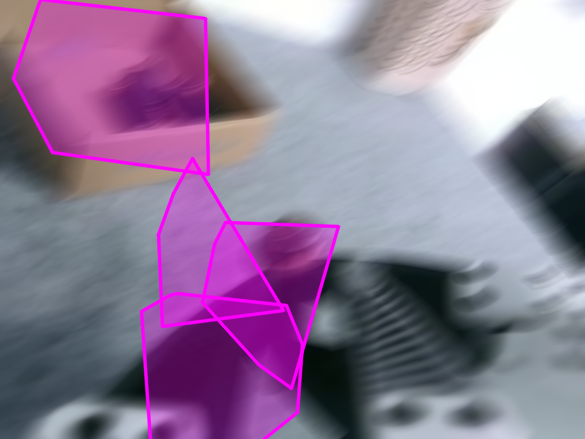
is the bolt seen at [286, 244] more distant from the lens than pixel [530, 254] no
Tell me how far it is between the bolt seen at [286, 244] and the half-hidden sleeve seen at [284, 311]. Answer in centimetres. roughly 2.3 centimetres
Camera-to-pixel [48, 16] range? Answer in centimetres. roughly 30.8 centimetres
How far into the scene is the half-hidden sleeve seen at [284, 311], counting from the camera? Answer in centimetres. roughly 12.8 centimetres
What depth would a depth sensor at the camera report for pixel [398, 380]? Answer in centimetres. roughly 8.5 centimetres
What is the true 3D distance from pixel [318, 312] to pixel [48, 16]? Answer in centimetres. roughly 29.1 centimetres
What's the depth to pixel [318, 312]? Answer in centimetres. roughly 29.0 centimetres
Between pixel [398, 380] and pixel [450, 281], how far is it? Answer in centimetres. roughly 6.5 centimetres
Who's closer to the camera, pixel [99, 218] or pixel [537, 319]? pixel [537, 319]
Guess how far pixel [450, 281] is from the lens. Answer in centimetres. roughly 14.0 centimetres
